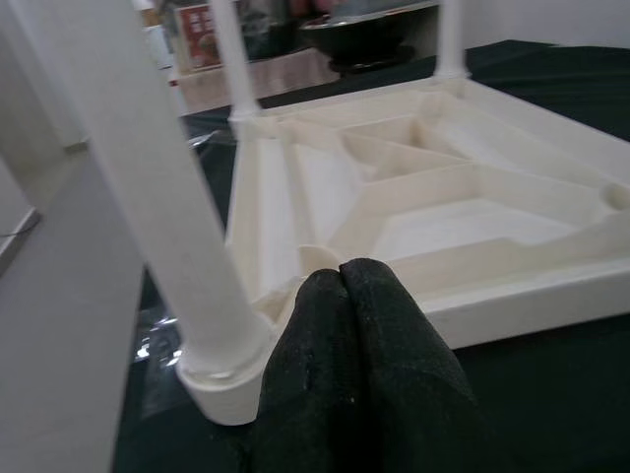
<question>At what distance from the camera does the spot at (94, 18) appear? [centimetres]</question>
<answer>11.8 cm</answer>
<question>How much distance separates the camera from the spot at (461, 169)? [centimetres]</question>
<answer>28.8 cm</answer>
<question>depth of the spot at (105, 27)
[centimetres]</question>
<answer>12.0 cm</answer>
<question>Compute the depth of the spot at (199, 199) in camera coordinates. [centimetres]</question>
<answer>14.8 cm</answer>
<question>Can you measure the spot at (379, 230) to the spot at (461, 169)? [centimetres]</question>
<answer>7.4 cm</answer>
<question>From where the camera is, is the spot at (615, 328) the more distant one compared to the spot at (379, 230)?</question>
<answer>no</answer>
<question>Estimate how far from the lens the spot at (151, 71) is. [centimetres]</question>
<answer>13.0 cm</answer>
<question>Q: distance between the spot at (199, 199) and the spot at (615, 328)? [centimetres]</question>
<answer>21.2 cm</answer>
